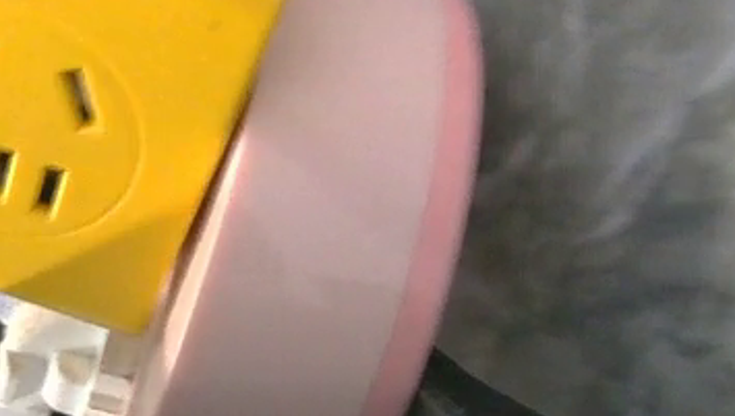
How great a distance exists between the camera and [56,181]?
0.102 metres

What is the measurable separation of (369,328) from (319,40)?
0.110ft

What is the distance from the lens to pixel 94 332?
0.147 metres

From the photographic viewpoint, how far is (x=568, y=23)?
0.137m

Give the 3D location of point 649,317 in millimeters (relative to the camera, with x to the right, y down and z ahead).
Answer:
(37, 15, 128)

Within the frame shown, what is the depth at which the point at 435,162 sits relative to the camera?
0.340ft

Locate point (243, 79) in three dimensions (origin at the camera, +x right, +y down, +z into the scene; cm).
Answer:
(-1.3, -1.4, 9.5)

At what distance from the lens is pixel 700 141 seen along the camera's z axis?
0.119m

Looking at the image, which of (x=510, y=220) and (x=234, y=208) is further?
(x=510, y=220)

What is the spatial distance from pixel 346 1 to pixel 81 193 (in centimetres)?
3.9

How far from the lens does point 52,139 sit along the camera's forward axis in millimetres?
96

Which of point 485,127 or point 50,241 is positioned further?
point 485,127

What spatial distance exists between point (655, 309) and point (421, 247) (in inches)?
1.61

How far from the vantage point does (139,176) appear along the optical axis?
100mm

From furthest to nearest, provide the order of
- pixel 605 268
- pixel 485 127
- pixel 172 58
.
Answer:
pixel 485 127
pixel 605 268
pixel 172 58

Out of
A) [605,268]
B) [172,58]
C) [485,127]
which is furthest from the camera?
[485,127]

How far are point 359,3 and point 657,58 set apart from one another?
4.1 cm

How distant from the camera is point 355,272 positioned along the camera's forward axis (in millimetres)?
101

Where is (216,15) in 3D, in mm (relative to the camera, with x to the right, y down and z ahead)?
(-16, -20, 91)

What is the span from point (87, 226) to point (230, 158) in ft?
0.064

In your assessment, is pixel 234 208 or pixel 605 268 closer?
pixel 234 208

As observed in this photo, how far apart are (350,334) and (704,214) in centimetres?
4.8

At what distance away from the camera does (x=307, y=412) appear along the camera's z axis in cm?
10.4
